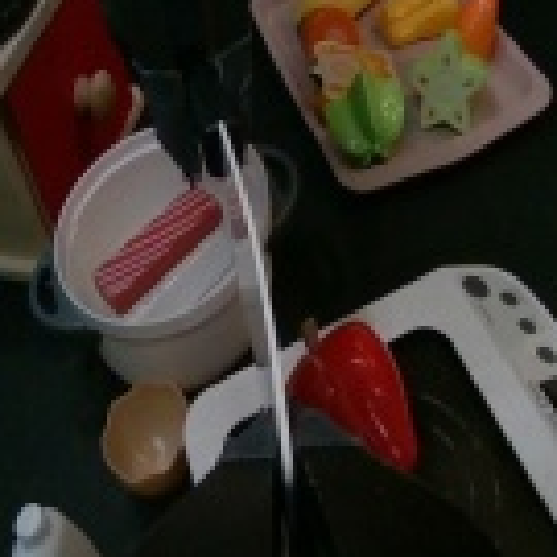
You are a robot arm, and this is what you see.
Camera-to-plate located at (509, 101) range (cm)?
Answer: 38.0 cm
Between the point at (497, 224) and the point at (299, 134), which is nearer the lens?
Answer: The point at (497, 224)
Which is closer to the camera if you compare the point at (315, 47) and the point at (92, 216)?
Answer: The point at (92, 216)
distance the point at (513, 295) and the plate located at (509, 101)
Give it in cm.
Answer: 13.2 cm
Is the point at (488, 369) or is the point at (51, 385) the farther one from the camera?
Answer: The point at (51, 385)
